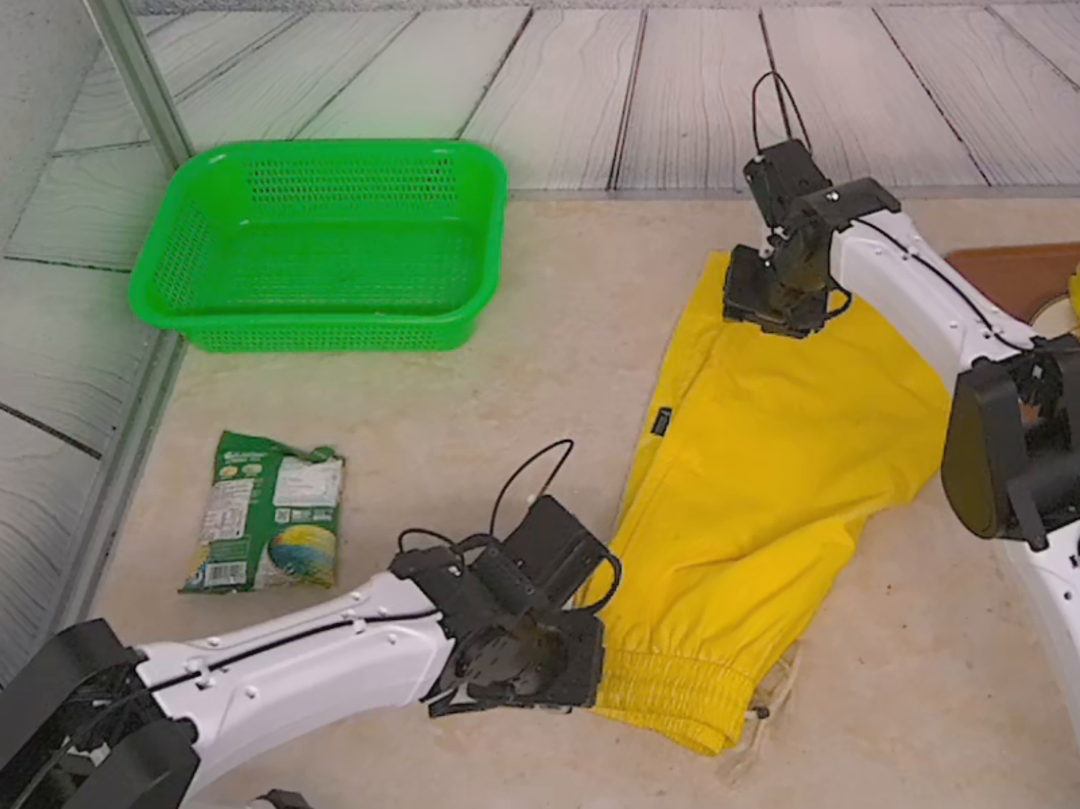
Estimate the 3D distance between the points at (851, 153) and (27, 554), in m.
0.958
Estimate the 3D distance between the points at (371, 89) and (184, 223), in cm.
25.2
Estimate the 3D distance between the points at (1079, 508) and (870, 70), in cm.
59.8
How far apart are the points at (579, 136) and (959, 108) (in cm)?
44.4
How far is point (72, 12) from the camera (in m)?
1.025
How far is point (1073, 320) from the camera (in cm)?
107.3
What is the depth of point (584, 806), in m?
0.802
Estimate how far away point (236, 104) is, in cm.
116.5
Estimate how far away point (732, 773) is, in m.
0.807
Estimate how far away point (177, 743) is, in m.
0.437
